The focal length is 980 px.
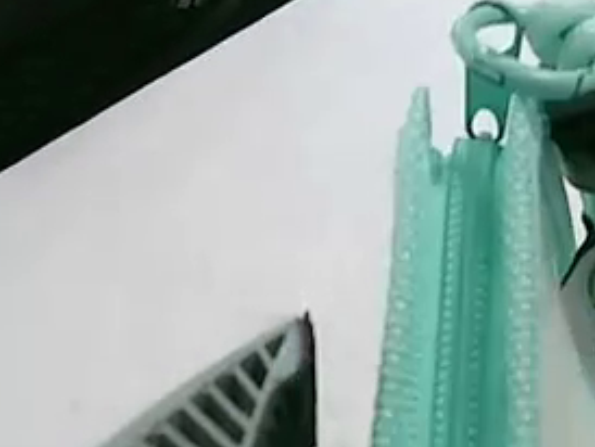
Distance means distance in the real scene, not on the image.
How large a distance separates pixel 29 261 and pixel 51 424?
4.51 inches

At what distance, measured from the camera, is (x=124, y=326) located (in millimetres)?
467

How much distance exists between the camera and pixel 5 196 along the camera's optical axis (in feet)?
1.90

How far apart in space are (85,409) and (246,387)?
0.34m

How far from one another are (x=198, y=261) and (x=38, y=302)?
85mm

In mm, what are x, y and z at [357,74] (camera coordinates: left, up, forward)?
(-34, 84, 549)

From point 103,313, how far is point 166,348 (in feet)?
0.15

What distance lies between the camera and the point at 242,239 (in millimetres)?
482

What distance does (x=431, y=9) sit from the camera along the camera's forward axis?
571mm

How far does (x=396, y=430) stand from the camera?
12.1 cm

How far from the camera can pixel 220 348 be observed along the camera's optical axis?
1.432ft

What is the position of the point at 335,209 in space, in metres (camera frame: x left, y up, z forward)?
(-0.018, 0.007, 0.474)

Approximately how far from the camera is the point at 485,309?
0.13m

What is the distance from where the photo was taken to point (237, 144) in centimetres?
54.0

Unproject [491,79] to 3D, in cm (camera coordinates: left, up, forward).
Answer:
(-3.1, 2.3, 15.3)

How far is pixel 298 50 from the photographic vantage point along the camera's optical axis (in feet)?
1.93
